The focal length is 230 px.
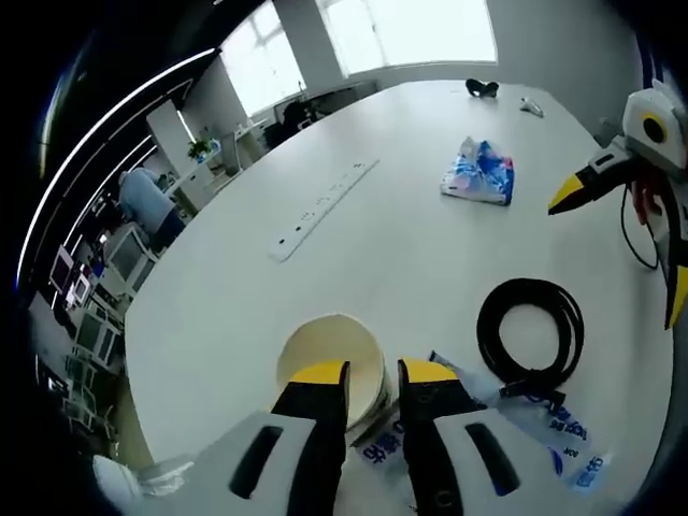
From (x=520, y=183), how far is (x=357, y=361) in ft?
1.162

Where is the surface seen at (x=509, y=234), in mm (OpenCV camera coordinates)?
(172, -36, 235)

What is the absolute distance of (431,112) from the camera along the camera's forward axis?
621mm

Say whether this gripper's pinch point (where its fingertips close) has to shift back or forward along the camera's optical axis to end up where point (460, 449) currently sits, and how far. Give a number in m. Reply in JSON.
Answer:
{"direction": "back", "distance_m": 0.081}

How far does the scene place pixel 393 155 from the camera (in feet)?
1.450

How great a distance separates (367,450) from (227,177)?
2620 mm

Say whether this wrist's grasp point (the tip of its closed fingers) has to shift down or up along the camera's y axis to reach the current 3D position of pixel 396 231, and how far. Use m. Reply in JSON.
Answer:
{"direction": "up", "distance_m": 0.093}

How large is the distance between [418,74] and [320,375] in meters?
2.567

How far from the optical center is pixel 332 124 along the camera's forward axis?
2.674 feet

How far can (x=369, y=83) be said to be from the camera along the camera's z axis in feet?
6.137

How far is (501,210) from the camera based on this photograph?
26.3cm

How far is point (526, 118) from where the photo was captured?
470 mm

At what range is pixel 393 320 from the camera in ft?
0.697

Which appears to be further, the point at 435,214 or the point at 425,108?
the point at 425,108

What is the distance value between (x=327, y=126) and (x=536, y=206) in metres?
0.849

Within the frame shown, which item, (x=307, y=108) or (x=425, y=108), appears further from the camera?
(x=307, y=108)

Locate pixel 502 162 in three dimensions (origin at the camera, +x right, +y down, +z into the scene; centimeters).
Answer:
(23.3, -17.4, 31.0)

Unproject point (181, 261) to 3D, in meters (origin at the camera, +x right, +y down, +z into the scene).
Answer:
(-0.485, -0.008, 0.451)

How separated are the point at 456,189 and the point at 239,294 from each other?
0.351 meters

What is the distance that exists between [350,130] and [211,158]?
2.651m

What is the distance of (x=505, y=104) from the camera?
0.594m

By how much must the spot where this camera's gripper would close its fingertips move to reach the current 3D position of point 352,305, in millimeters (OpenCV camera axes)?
(-12, -7, 113)

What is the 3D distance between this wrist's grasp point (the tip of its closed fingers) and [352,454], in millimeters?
107

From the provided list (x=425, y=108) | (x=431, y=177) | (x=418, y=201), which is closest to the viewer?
(x=418, y=201)

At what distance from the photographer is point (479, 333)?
17.5 centimetres

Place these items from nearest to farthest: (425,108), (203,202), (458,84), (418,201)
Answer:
1. (418,201)
2. (425,108)
3. (458,84)
4. (203,202)

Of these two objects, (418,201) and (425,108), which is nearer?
(418,201)
